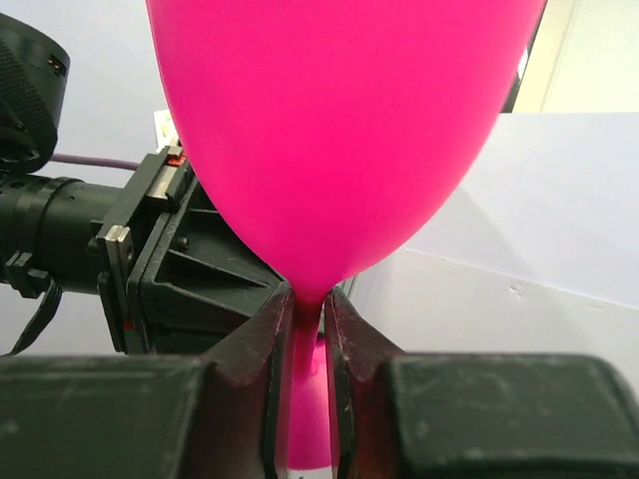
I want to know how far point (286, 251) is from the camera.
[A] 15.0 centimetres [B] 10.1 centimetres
[B]
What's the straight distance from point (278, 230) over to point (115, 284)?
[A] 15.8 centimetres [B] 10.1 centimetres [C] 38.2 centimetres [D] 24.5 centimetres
[B]
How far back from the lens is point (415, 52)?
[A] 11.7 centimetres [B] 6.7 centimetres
[B]
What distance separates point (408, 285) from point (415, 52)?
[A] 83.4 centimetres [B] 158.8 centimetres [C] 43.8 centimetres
[A]
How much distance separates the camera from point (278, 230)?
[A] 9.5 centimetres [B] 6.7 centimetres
[A]
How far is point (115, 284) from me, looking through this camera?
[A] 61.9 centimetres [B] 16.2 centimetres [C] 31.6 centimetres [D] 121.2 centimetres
[B]
